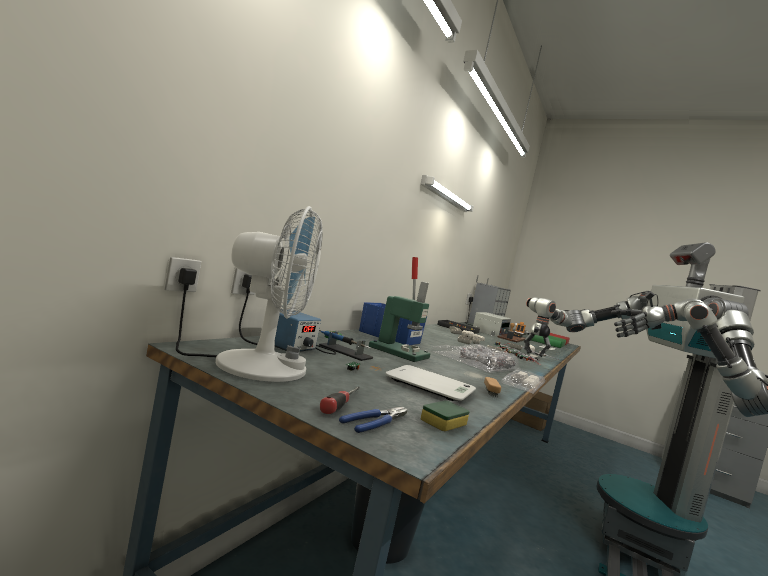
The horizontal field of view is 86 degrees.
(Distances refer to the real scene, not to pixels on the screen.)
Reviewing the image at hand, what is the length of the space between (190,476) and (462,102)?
2112 millimetres

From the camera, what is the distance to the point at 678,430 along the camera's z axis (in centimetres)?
190.4

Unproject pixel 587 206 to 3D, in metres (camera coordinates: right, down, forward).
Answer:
(1.809, -0.725, 3.657)

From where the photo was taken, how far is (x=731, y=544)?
7.076 ft

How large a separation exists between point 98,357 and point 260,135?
69.5 cm

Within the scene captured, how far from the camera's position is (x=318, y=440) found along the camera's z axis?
0.721 meters

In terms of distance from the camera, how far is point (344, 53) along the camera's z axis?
4.510 feet

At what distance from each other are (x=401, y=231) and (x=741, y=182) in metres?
2.941

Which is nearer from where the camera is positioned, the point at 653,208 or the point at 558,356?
the point at 558,356

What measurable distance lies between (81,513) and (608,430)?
368.6cm

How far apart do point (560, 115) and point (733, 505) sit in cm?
323.3

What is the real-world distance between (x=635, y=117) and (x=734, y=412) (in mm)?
2395

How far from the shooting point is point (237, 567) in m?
1.337

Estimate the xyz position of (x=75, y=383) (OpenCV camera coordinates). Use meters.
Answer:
(-0.666, 0.206, 0.888)

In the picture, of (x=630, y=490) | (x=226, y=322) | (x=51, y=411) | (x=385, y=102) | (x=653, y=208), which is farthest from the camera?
(x=653, y=208)

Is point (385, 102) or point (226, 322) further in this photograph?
point (385, 102)

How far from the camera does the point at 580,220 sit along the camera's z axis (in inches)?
144.85

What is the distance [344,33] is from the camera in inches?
53.33

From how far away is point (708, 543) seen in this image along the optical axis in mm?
2117

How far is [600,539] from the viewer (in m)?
1.944

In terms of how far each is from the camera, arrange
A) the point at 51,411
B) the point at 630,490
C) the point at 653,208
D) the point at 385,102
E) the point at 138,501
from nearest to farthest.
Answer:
the point at 51,411 → the point at 138,501 → the point at 385,102 → the point at 630,490 → the point at 653,208

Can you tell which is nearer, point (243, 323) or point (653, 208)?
point (243, 323)

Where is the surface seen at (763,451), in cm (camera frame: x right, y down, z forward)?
(242.2, 104.3, 262.5)
